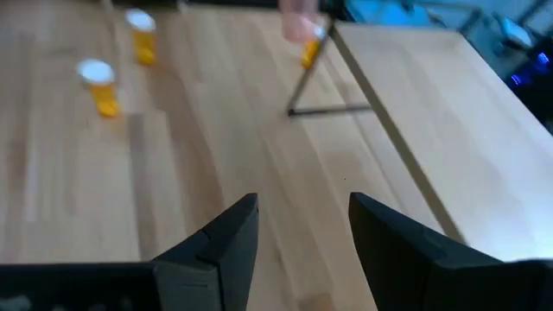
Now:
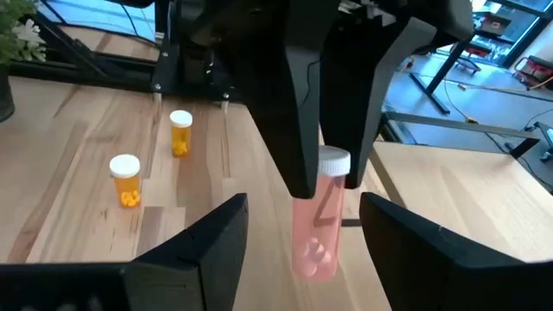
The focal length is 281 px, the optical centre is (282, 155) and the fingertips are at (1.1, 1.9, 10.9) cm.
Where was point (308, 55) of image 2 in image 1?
out of view
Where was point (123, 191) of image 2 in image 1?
[100, 101]
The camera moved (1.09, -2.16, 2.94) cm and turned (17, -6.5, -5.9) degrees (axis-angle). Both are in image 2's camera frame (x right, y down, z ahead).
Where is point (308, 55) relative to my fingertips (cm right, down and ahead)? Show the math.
In image 1: out of view, so can't triangulate
Depth by eye ≈ 9.0 cm
Right of the camera = (x − centre x) × depth / focal length = (308 − 282) × 9.0 / 281 = 0.8 cm
Down from the camera = (y − centre y) × depth / focal length = (55 − 155) × 9.0 / 281 = -3.2 cm
Offset = (right, down, depth) − fingertips = (0.8, -3.2, 9.0) − (1.1, 1.9, 10.9) = (-0.3, -5.1, -1.9) cm
Between the fingers? no
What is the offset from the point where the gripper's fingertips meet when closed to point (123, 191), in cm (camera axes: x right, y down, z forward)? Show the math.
In image 1: (100, 101)
Lens distortion: small
Corrected for the turn = (100, 101) rotated by (-17, 6.5, 5.9) degrees = (147, 170)
Disparity in x = 147 − 123 = 24 px
Pixels from centre = 147 − 282 = -135 px
Depth = (focal length × move right − pixels from centre × move ahead) / disparity = (281 × 1.09 − (-135) × 2.94) / 24 = (306.29 − (-396.9)) / 24 = 703.19 / 24 = 29.3 cm
Right of the camera ≈ -16.8 cm
Down from the camera ≈ 3.8 cm
Offset = (right, down, depth) − fingertips = (-16.8, 3.8, 29.3) − (1.1, 1.9, 10.9) = (-17.9, 1.9, 18.4) cm
Between the fingers? no
